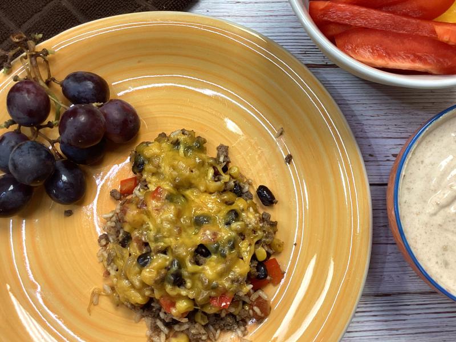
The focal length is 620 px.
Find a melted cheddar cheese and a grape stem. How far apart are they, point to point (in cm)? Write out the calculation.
Melted cheddar cheese: pixel (184, 227), depth: about 33.8 cm
Grape stem: pixel (35, 71), depth: about 35.7 cm
Offset across the image: about 12.5 cm
Depth offset = 35.7 - 33.8 = 1.9 cm
Total distance = sqrt(offset across the image^2 + depth offset^2) = sqrt(12.5^2 + 1.9^2) = 12.6 cm
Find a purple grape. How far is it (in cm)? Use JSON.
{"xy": [85, 88], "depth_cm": 35.4}
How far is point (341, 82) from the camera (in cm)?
39.9
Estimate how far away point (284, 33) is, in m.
0.402
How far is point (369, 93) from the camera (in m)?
0.399
